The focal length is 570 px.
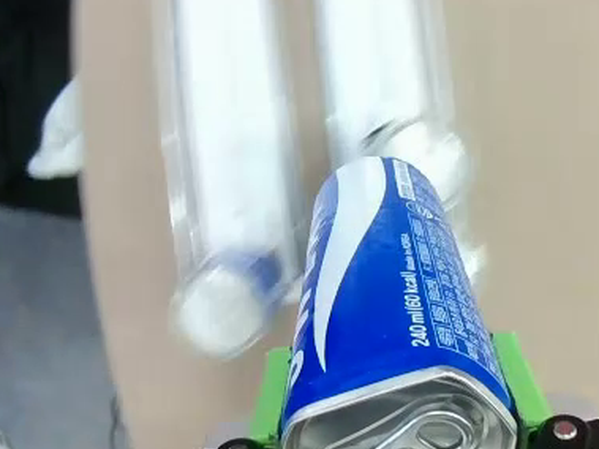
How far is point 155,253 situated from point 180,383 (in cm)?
11.0

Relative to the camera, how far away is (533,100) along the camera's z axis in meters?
0.428

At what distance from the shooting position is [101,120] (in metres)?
0.448

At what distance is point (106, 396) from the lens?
1.389m

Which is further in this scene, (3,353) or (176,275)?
(3,353)

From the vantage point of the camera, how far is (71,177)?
3.002 feet

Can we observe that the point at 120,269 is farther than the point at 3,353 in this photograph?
No

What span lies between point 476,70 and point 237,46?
0.627ft

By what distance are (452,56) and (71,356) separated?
4.236 feet

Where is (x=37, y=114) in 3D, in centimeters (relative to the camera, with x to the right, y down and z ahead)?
(-44.3, -17.8, 87.9)

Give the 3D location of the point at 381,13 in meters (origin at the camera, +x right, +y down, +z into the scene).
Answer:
(0.062, -0.166, 0.425)

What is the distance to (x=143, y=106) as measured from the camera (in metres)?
0.445

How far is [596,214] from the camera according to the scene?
43.2 cm

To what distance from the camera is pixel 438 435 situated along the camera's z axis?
0.363 ft

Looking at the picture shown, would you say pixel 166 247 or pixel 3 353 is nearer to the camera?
pixel 166 247

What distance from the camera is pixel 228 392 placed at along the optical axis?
18.07 inches

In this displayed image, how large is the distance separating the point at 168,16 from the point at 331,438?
1.323 ft

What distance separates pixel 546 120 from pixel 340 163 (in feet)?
0.567

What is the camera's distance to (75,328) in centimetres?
138.5

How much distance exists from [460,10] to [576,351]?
306 millimetres

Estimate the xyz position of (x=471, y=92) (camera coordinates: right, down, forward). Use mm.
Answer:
(135, -106, 431)
